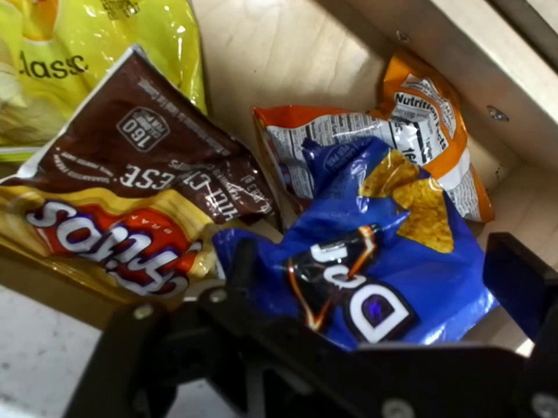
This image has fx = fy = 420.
Q1. As seen in the photo, which lies farther from the camera: pixel <486, 140> or pixel <127, 106>?
A1. pixel <486, 140>

Q2. What depth does the camera see pixel <50, 260> at? In cm, please. Number only.
A2. 23.5

Q3. Pixel <95, 32> or pixel <526, 376>, farther from camera?
A3. pixel <95, 32>

Q4. What's the distance to pixel <188, 324> from the camera position? In cm, please. Number only.
A4. 11.0

Q5. What's the distance from my viewpoint to pixel <41, 124>? In cm, please. Number only.
A5. 19.0

Q6. Please give distance of pixel <50, 260> from pixel <486, 140>. In cm, please. Number only.
A6. 25.8

